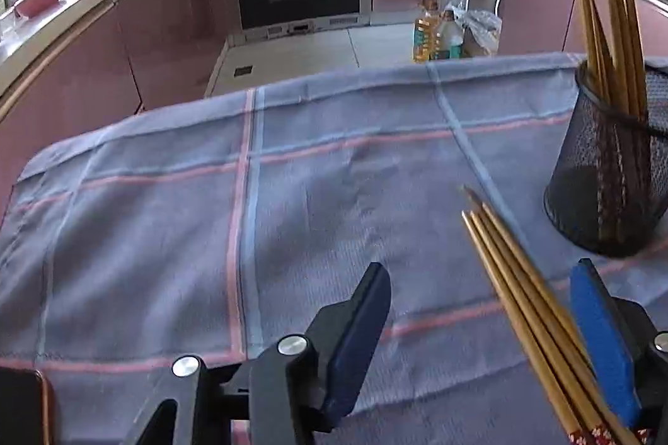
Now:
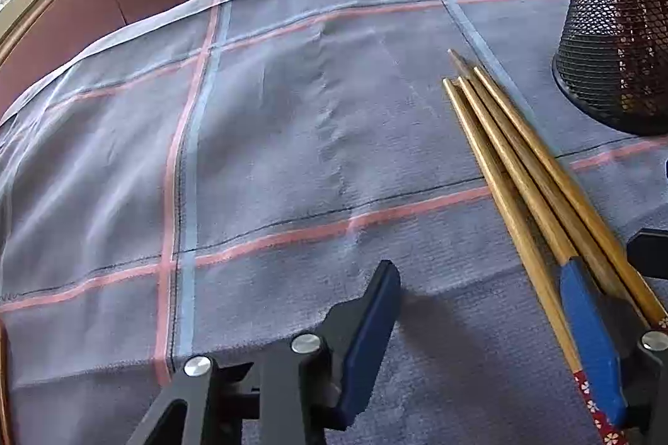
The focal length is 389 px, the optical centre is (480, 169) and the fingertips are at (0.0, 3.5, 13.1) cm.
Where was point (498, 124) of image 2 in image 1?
[502, 254]
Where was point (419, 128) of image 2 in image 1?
[442, 254]
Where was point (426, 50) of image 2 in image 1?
[443, 183]
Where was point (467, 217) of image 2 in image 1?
[482, 326]
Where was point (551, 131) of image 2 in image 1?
[542, 258]
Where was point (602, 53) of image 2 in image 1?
[584, 193]
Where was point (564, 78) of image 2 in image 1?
[554, 212]
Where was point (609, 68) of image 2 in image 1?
[589, 207]
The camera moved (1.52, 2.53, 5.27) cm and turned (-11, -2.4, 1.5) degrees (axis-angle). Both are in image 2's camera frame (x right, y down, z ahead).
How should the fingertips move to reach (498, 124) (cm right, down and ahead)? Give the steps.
In image 1: (502, 254)
Lens distortion: small
With the camera's turn undone = (502, 254) rotated by (11, 2.4, -1.5) degrees = (519, 177)
Disparity in y = 177 − 124 = 53 px
Pixels from centre = 177 − 169 = 8 px
Depth = (focal length × move down − pixels from centre × move ahead) ÷ disparity = (389 × 2.53 − 8 × 5.27) ÷ 53 = (984.17 − 42.16) ÷ 53 = 942.01 ÷ 53 = 17.8 cm
Right of the camera = (x − centre x) × depth ÷ focal length = (498 − 480) × 17.8 ÷ 389 = 0.8 cm
Down from the camera = (y − centre y) × depth ÷ focal length = (124 − 169) × 17.8 ÷ 389 = -2.1 cm
Offset = (right, down, depth) − fingertips = (0.8, -2.1, 17.8) − (0.0, 3.5, 13.1) = (0.8, -5.6, 4.7) cm
If I closed now, would that point be between the fingertips? no
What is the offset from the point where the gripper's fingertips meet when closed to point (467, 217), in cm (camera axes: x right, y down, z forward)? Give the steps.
In image 1: (482, 326)
Lens distortion: small
With the camera's turn undone = (482, 326) rotated by (11, 2.4, -1.5) degrees = (501, 244)
Disparity in x = 501 − 467 = 34 px
Pixels from centre = 501 − 480 = 21 px
Depth = (focal length × move right − pixels from centre × move ahead) ÷ disparity = (389 × 1.52 − 21 × 5.27) ÷ 34 = (591.28 − 110.67) ÷ 34 = 480.61 ÷ 34 = 14.1 cm
Right of the camera = (x − centre x) × depth ÷ focal length = (467 − 480) × 14.1 ÷ 389 = -0.5 cm
Down from the camera = (y − centre y) × depth ÷ focal length = (217 − 169) × 14.1 ÷ 389 = 1.7 cm
Offset = (right, down, depth) − fingertips = (-0.5, 1.7, 14.1) − (0.0, 3.5, 13.1) = (-0.5, -1.8, 1.0) cm
If I closed now, would that point be between the fingertips? maybe
